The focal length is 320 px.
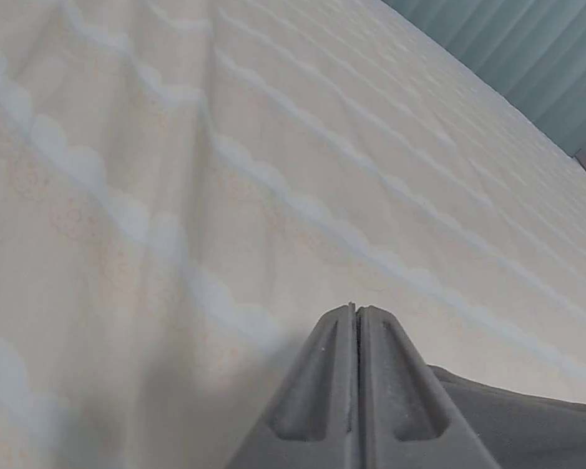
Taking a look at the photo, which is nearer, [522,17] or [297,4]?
[297,4]

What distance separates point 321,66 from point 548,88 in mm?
1494

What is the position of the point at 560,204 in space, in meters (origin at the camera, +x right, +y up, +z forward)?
(0.477, 0.028, 0.465)

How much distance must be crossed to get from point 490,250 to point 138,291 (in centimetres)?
26.3

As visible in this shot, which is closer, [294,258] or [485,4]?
[294,258]

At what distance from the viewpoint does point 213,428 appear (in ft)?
0.357

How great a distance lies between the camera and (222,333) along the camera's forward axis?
12.9cm

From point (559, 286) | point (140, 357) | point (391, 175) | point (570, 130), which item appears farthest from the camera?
point (570, 130)

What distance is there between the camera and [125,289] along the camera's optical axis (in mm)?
119

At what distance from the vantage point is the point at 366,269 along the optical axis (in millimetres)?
180

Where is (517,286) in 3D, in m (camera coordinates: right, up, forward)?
(0.188, -0.054, 0.242)

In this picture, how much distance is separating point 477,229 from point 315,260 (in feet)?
0.591

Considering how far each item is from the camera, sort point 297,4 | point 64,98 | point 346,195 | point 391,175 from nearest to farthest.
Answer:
point 64,98
point 346,195
point 391,175
point 297,4

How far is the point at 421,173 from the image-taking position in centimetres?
27.2

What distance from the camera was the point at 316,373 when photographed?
0.247 feet

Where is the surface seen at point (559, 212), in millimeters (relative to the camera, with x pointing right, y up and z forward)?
(441, 14, 433)

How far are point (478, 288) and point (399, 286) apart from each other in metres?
0.080

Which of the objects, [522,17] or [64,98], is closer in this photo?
[64,98]

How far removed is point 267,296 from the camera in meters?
0.146

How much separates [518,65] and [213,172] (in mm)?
1565

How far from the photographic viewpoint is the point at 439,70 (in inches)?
23.06

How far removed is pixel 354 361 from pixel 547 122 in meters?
1.755

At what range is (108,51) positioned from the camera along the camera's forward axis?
0.167m
